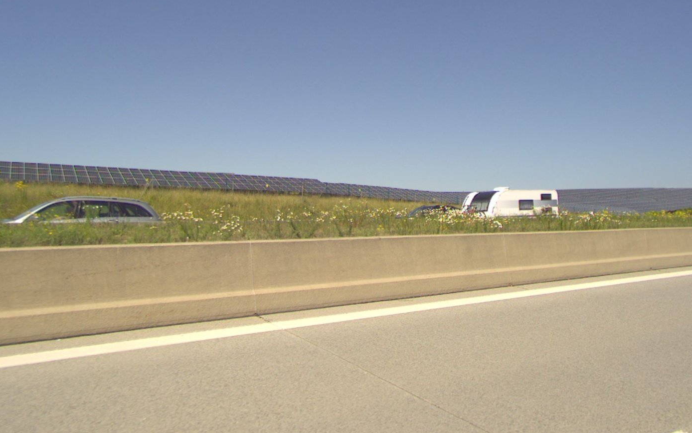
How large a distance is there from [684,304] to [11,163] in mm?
49703

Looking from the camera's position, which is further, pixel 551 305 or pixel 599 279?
pixel 599 279

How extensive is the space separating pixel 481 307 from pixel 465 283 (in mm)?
1654

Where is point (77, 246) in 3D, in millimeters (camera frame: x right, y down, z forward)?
(-2910, 318, 5076)

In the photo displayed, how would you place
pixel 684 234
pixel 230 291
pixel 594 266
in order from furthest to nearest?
pixel 684 234 → pixel 594 266 → pixel 230 291

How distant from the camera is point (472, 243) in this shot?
8.79 metres

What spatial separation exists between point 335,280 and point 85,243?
332cm

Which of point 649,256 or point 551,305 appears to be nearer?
point 551,305

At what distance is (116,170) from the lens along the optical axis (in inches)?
1851

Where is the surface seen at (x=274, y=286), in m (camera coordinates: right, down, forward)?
(-0.95, 0.88, 6.45)

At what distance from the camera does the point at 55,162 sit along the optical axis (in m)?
44.9

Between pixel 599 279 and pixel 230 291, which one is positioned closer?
pixel 230 291

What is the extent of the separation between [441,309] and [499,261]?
9.46 feet

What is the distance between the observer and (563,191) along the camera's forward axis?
109 ft

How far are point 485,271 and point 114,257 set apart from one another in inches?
242

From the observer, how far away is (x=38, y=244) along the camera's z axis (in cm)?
497

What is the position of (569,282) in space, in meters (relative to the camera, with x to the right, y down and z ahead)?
(3.96, 1.12, 9.28)

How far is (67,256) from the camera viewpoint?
5024 millimetres

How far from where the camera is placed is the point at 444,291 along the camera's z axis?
26.0ft

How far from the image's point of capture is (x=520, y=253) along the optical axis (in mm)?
9539

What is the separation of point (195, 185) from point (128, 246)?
26919 mm

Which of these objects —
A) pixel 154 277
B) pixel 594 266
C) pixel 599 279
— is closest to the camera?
pixel 154 277

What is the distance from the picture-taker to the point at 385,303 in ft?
22.8
